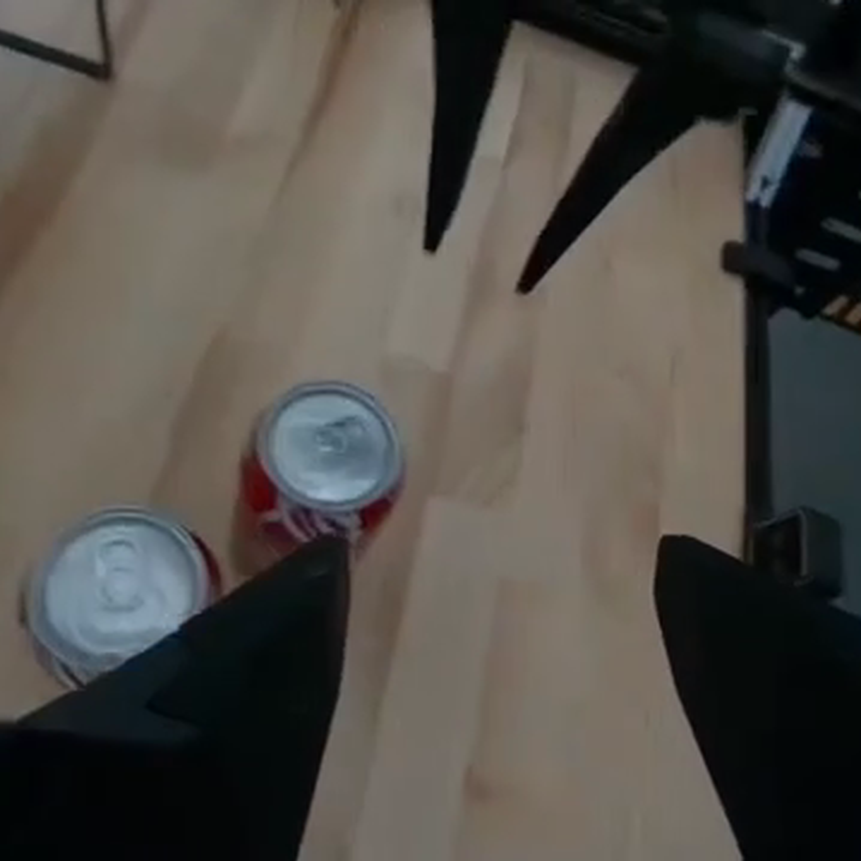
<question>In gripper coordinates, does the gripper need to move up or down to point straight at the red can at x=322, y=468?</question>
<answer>down</answer>
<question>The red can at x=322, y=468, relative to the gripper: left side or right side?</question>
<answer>left</answer>
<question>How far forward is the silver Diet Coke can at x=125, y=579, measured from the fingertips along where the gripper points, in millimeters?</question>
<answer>123 millimeters</answer>
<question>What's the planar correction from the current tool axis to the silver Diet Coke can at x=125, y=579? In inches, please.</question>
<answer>left 4.4 inches / down 2.9 inches</answer>
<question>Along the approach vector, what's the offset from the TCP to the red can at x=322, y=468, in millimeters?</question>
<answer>168 millimeters</answer>
